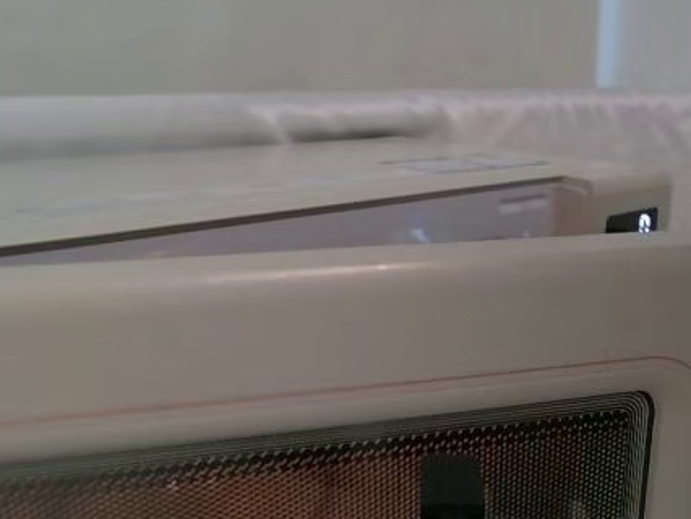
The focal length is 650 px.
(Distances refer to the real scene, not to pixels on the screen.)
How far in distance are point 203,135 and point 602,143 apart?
49.1 cm

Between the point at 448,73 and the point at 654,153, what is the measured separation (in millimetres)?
296

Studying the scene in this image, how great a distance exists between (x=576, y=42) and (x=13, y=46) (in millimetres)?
718

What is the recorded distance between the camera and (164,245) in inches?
9.47

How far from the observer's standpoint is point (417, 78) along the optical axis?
2.550 ft

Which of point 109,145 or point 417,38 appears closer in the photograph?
point 109,145

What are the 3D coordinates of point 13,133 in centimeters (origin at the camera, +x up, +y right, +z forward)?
(8.9, -23.1, 47.3)

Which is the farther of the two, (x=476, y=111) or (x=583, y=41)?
(x=583, y=41)

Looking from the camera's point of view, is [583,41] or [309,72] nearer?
[309,72]

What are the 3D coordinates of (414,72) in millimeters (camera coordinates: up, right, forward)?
(228, 84, 772)

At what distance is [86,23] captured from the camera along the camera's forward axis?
1.906 ft

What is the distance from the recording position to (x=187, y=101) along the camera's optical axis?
533mm

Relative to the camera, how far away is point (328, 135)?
0.587m

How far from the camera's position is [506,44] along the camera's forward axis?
2.750ft

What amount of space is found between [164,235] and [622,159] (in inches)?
27.50

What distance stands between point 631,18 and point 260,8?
1.927ft

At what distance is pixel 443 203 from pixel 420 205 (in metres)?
0.014

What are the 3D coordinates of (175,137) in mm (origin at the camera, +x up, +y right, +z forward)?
(98, -133, 525)

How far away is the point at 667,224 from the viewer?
388 millimetres

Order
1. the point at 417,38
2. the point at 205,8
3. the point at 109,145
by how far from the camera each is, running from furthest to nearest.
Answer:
the point at 417,38 → the point at 205,8 → the point at 109,145

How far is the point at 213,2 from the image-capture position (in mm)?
632

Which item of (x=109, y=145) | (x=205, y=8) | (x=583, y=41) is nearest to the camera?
(x=109, y=145)

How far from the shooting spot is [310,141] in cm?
58.0
